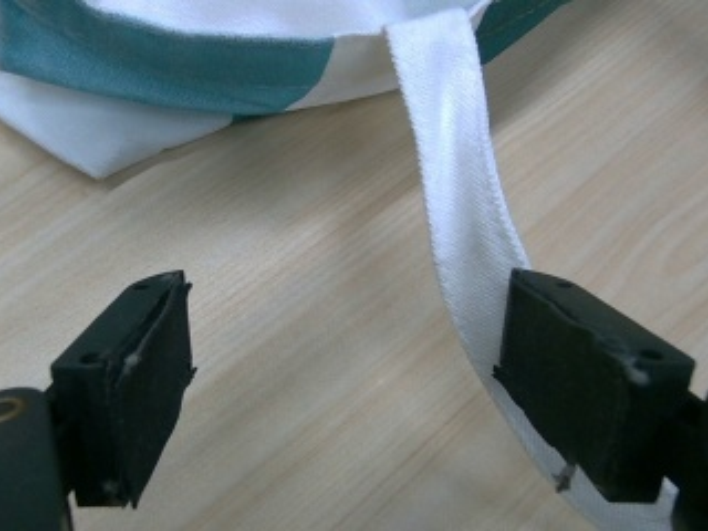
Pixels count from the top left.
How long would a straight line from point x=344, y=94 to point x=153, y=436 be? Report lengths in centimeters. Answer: 11.5
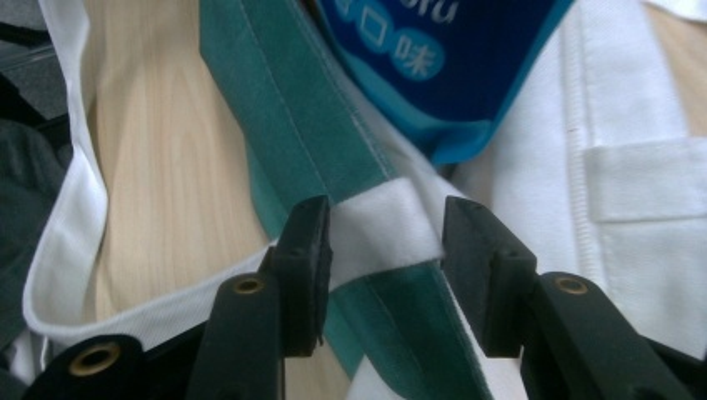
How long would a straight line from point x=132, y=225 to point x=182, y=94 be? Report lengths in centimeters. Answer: 8.7
